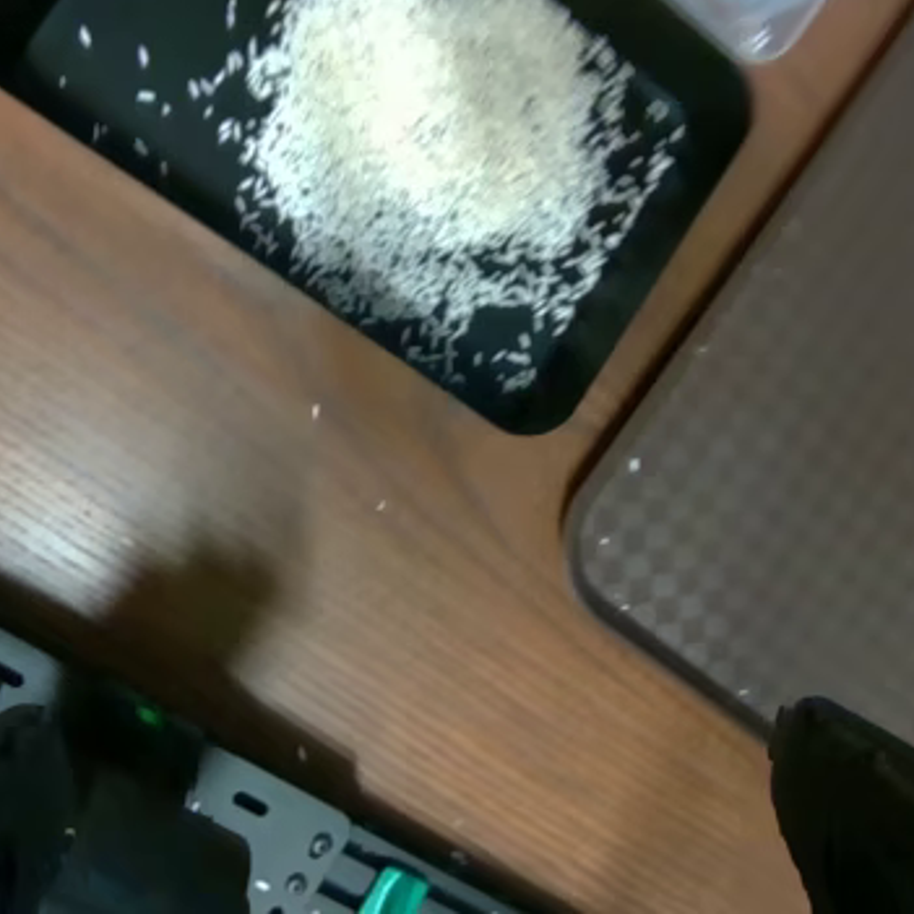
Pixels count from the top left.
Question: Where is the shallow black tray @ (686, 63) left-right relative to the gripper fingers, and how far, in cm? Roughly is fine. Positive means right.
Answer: +12

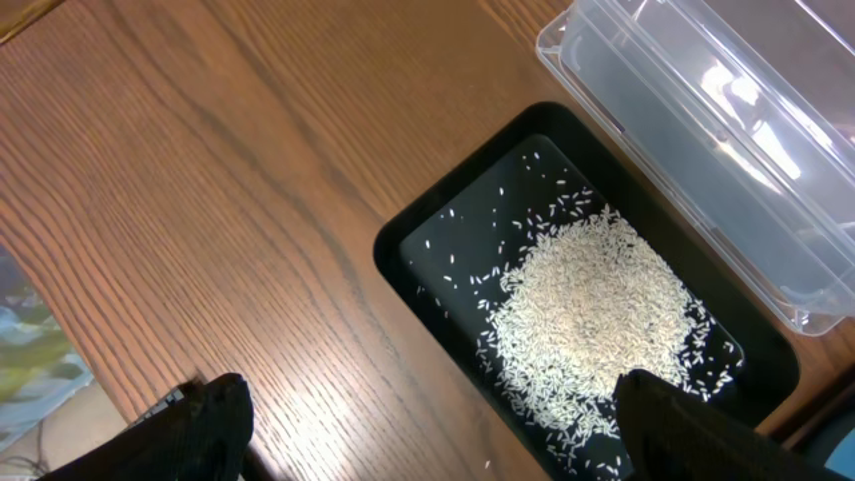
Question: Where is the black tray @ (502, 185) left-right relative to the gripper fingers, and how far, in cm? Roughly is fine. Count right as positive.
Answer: +6

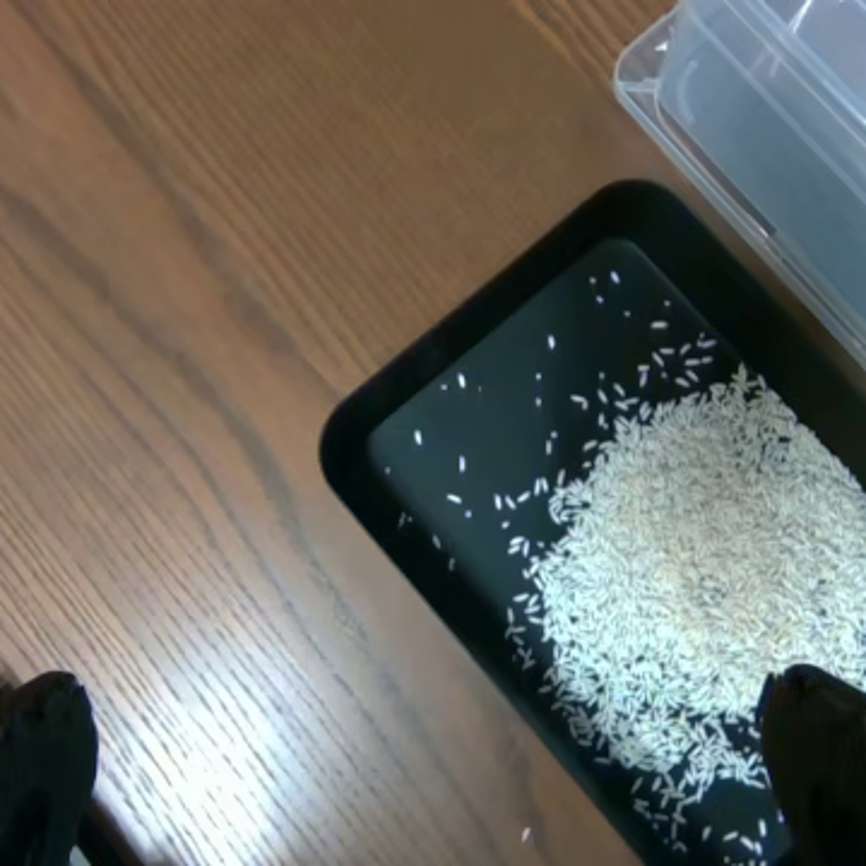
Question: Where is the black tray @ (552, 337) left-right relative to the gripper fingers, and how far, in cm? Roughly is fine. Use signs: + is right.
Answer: +6

